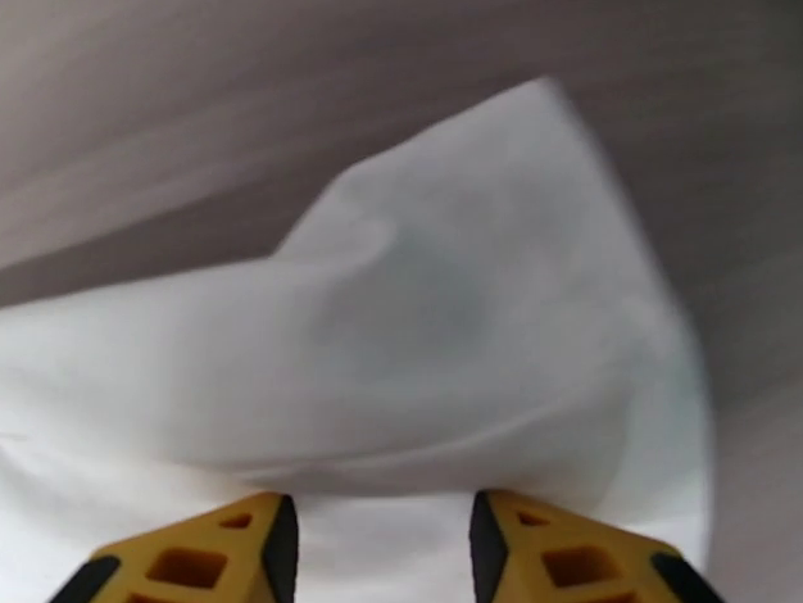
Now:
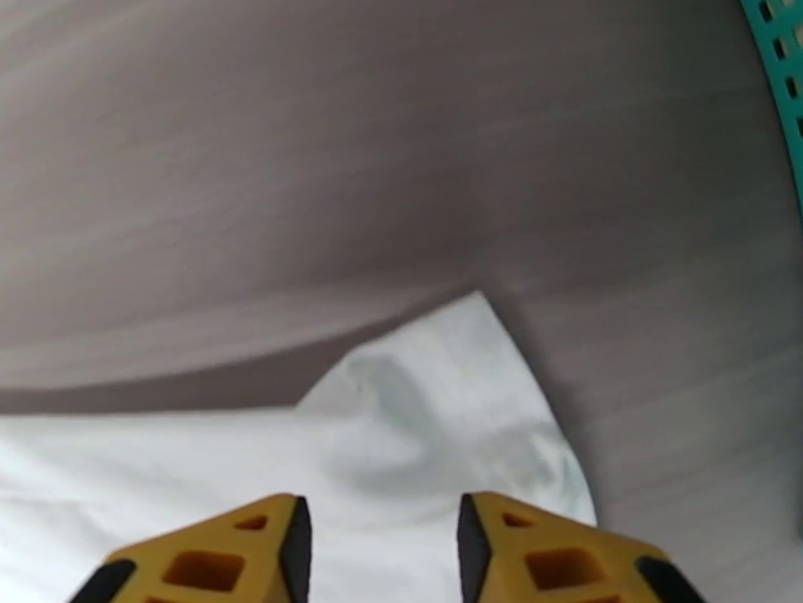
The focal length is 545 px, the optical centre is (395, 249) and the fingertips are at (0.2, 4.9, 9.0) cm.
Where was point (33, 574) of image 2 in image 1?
out of view
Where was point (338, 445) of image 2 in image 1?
[331, 313]
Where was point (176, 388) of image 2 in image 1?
[108, 251]
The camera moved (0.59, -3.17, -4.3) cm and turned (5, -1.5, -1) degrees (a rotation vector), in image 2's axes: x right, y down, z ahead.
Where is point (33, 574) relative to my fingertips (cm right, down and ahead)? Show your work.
Same point in image 1: out of view, so can't triangulate
Estimated depth ≈ 14.7 cm
Right of the camera ≈ -14.8 cm
Down from the camera ≈ 13.3 cm
Offset = (right, down, depth) - fingertips = (-14.8, 13.3, 14.7) - (0.2, 4.9, 9.0) = (-15.0, 8.4, 5.7) cm
Would the fingertips close on that exact spot? no
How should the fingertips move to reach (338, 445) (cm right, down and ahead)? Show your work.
Same point in image 1: (331, 313)
Lens distortion: too large to triangulate
Estimated depth ≈ 13.6 cm
Right of the camera ≈ -1.5 cm
Down from the camera ≈ 5.2 cm
Offset = (right, down, depth) - fingertips = (-1.5, 5.2, 13.6) - (0.2, 4.9, 9.0) = (-1.7, 0.3, 4.6) cm
Would the fingertips close on that exact spot? no
